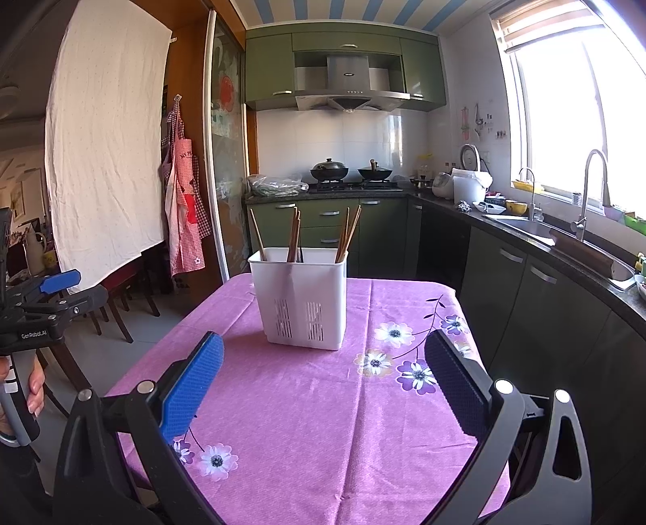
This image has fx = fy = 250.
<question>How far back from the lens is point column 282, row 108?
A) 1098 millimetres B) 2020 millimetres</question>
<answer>B)</answer>
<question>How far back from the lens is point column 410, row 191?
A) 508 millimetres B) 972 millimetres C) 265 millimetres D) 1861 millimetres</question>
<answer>D)</answer>
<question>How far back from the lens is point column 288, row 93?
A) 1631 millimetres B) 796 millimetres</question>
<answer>A)</answer>
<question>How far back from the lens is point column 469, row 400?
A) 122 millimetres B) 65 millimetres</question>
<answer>B)</answer>
